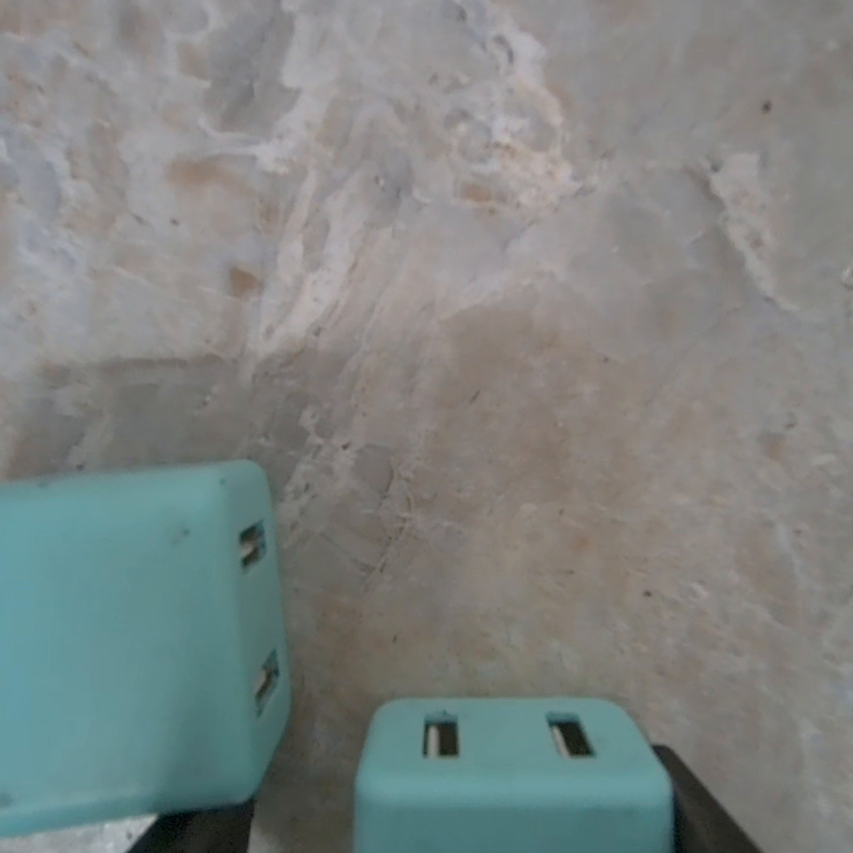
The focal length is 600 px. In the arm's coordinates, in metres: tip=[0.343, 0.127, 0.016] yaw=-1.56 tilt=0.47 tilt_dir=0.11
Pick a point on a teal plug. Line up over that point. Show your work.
Teal plug: pixel (511, 819)
Where the gripper would land: (421, 784)
Error right in the picture ≈ 0.012 m
Error up in the picture ≈ 0.007 m, ignoring height (the point only appears below the landing spot because of the viewpoint)
Picture right, in the arm's axes = (cos(yaw), sin(yaw)) = (cos(-1.56), sin(-1.56)) = (0.011, -1.000)
Picture up, in the arm's axes = (-sin(yaw), cos(yaw)) = (1.000, 0.011)
Move = error right * picture right + error up * picture up = 0.012 * (0.011, -1.000) + 0.007 * (1.000, 0.011) = (0.007, -0.012) m
Target = tip + move = (0.343, 0.127) + (0.007, -0.012) = (0.350, 0.115) m
Length of the move = sqrt(0.007^2 + (-0.012)^2) = 0.014 m
Lined up before the move (within 0.02 m)? 0.014 < 0.02, so yes
